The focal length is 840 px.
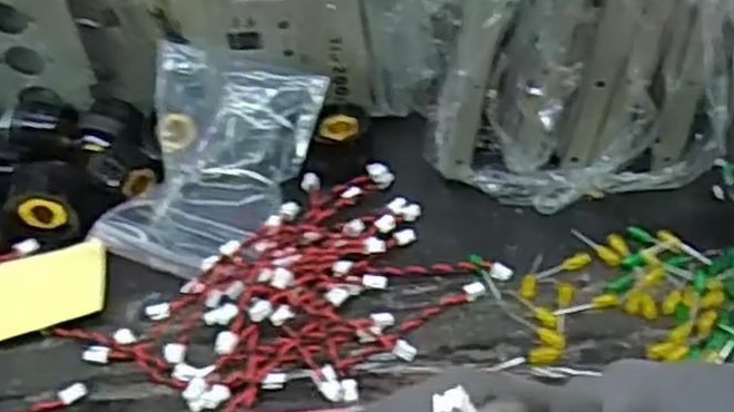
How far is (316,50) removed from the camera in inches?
20.61

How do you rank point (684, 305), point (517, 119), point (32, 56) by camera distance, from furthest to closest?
point (32, 56) > point (517, 119) > point (684, 305)

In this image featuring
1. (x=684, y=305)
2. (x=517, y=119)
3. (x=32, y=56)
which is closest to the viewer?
(x=684, y=305)

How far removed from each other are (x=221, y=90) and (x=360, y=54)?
0.281 ft

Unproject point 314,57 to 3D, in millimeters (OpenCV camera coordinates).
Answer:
(-30, -92, 527)

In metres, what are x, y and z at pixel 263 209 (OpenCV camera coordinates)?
(-0.058, 0.002, 0.512)

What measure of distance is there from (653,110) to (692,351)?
0.129 m

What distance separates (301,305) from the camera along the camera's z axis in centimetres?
45.1

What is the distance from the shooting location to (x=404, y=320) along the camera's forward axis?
44.9 cm

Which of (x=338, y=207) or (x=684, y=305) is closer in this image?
(x=684, y=305)

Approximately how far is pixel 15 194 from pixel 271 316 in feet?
0.564

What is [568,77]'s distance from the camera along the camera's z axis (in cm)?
45.1

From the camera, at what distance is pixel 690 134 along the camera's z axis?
489 mm

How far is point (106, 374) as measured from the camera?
45.1 centimetres

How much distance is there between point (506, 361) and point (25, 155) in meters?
0.300

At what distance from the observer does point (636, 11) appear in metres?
0.409

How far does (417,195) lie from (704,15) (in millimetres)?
205

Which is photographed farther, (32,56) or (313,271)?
(32,56)

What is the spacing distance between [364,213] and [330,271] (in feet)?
0.160

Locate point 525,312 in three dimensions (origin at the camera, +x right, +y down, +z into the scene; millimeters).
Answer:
(86, 57, 444)

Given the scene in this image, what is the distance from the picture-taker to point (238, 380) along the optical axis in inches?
16.93

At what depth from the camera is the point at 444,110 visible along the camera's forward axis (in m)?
0.488

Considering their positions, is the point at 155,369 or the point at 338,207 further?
the point at 338,207
